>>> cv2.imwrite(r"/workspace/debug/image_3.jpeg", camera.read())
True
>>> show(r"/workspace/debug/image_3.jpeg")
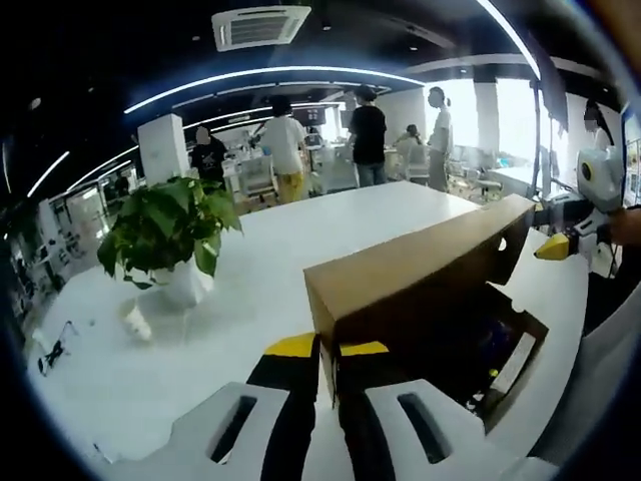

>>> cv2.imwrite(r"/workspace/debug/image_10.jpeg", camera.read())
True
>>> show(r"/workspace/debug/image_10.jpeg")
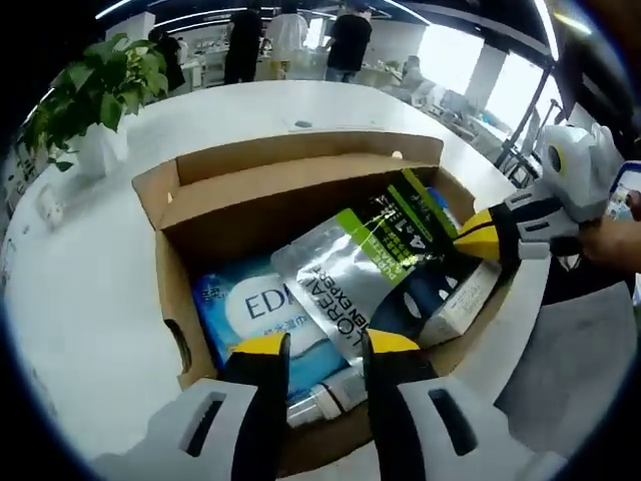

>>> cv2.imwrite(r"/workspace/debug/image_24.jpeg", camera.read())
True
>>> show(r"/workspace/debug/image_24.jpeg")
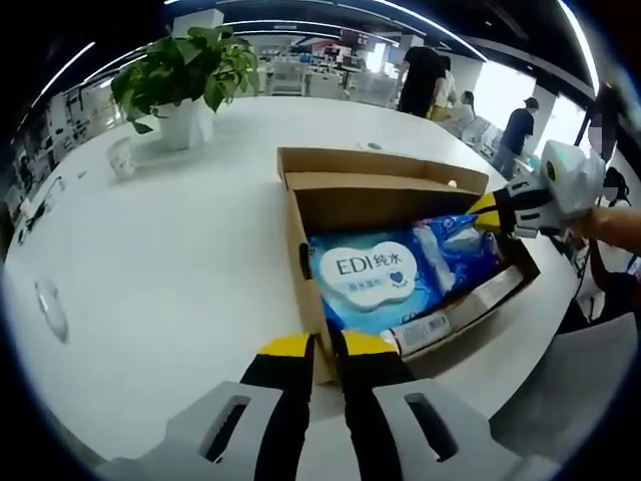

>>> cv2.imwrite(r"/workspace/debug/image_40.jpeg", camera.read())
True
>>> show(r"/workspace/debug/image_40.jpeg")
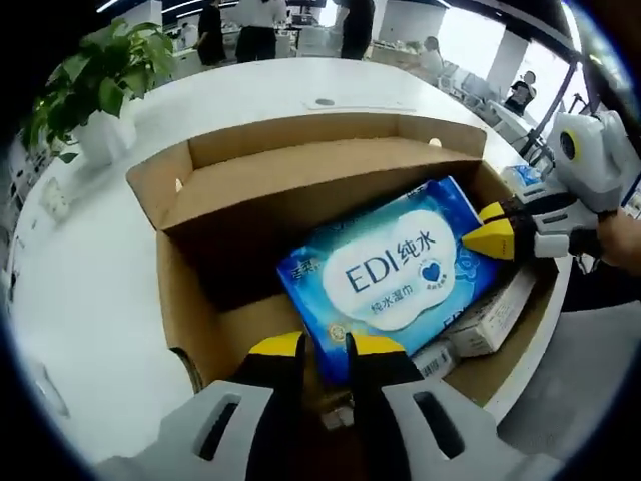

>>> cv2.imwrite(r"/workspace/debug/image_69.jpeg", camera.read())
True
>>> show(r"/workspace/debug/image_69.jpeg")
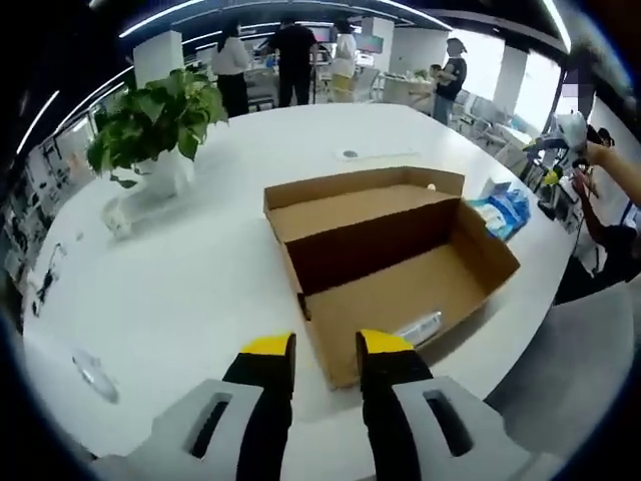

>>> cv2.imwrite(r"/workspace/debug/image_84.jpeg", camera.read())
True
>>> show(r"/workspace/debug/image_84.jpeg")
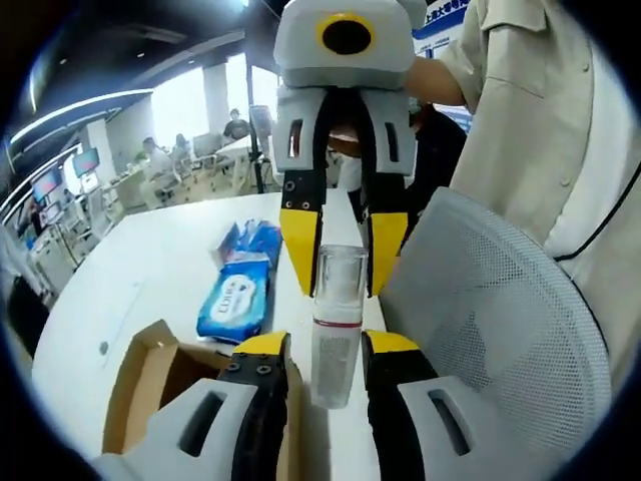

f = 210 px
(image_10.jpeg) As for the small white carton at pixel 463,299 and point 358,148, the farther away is point 358,148.
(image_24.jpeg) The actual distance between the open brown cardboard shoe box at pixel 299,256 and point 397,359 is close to 9.4 centimeters.
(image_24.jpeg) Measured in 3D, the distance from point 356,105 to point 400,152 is 53.3 centimeters.
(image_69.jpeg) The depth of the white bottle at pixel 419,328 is 21.9 centimeters.
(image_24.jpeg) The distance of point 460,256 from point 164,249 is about 37.0 centimeters.
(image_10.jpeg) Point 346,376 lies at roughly 12.2 centimeters from the camera.
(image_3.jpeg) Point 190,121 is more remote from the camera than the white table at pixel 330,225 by 364.8 centimeters.
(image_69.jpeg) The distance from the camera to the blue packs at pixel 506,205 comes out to 37.3 centimeters.
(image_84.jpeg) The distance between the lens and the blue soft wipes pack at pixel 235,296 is 33.6 centimeters.
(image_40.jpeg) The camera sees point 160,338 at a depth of 12.7 centimeters.
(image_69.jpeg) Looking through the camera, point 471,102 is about 292.8 centimeters away.
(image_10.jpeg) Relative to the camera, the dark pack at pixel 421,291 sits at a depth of 15.6 centimeters.
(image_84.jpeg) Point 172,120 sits 340.9 centimeters from the camera.
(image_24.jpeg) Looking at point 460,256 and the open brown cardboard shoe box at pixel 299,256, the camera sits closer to the open brown cardboard shoe box at pixel 299,256.
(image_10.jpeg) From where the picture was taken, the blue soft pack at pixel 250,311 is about 14.5 centimeters away.
